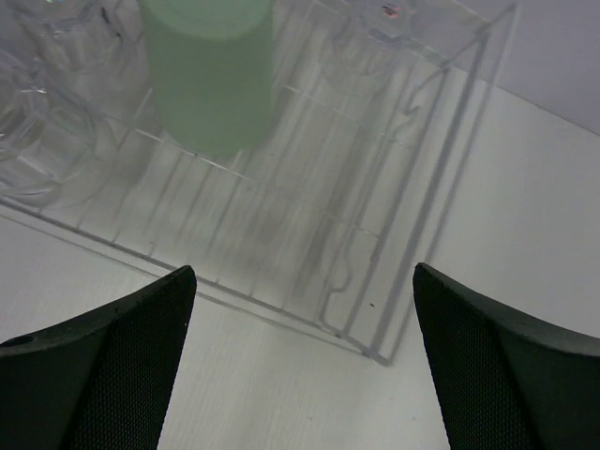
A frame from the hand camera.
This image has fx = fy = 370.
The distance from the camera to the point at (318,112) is 353 mm.
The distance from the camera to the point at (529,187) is 395 mm.
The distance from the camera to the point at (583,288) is 396 mm.
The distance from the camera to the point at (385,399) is 337 mm.
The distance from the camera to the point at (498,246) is 380 mm.
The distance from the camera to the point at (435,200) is 371 mm.
